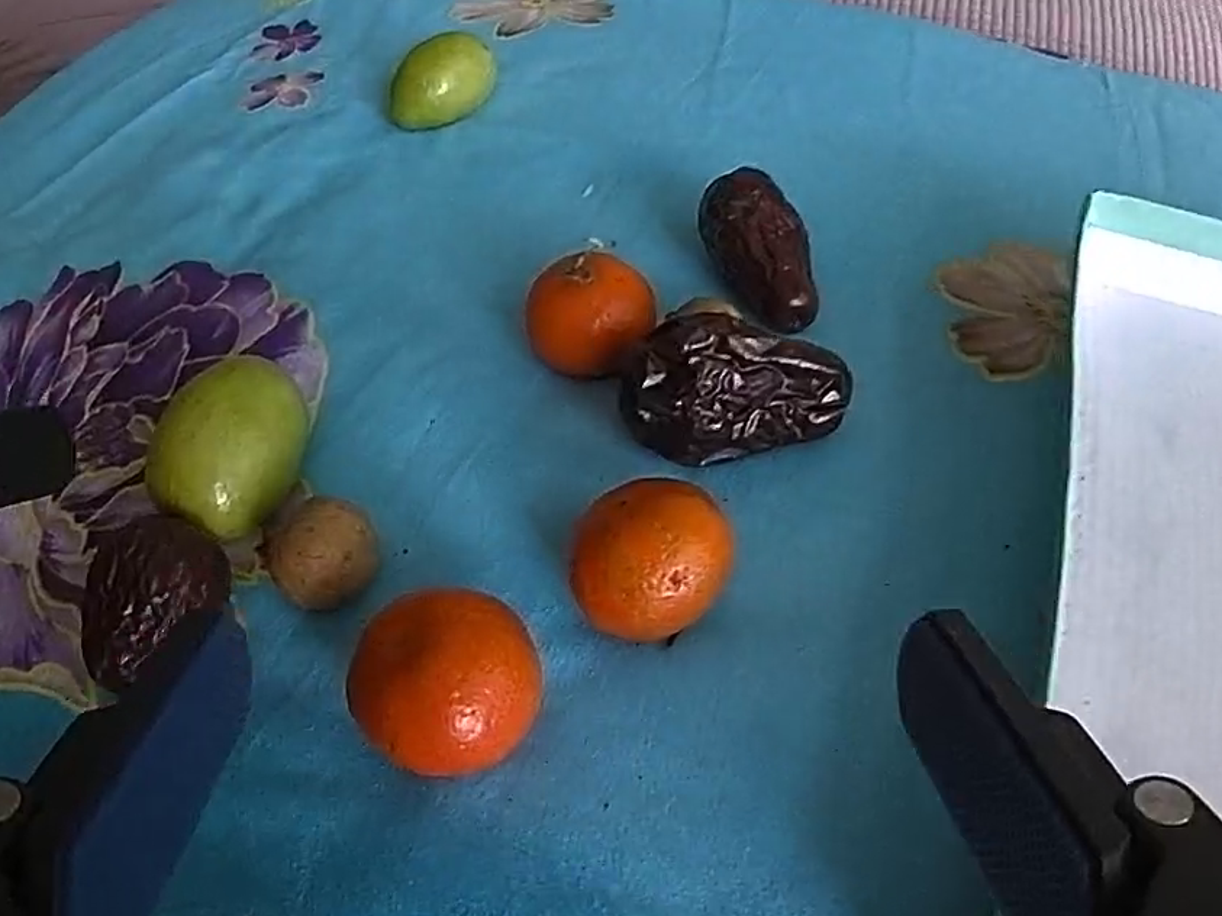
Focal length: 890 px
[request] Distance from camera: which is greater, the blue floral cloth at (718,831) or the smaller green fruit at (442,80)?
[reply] smaller green fruit
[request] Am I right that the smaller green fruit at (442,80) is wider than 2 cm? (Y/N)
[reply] Y.
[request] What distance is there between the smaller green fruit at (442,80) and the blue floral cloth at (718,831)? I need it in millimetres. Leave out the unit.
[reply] 299
